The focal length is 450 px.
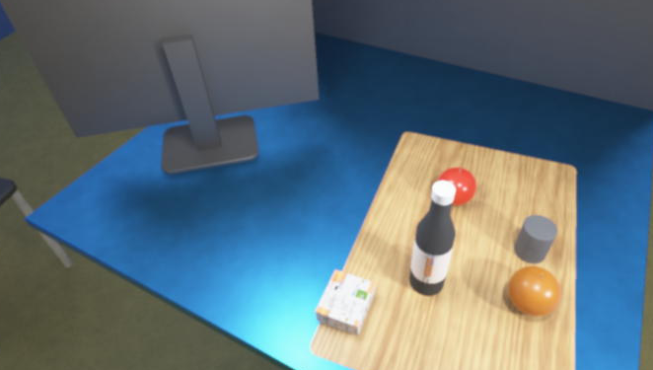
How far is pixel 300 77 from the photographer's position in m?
1.00

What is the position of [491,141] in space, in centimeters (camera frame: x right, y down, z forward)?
(38.7, -10.2, 103.7)

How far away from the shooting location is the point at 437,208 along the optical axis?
628 millimetres

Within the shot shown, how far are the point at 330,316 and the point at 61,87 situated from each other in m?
0.69

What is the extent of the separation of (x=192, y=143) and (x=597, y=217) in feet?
2.91

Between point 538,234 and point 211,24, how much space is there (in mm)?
717

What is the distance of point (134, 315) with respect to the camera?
5.552ft

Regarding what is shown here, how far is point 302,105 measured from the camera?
1176 mm

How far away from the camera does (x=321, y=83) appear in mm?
1246

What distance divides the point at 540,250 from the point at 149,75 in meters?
0.82

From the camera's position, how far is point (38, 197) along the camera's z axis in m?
2.16

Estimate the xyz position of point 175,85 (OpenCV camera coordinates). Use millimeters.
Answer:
(-318, -210, 950)

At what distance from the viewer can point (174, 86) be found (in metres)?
0.95

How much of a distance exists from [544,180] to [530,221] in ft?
0.69

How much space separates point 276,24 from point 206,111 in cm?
24.1

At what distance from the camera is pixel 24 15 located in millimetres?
799

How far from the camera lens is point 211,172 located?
3.315 ft

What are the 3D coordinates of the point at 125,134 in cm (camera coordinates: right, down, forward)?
(-109.1, -27.5, 247.0)
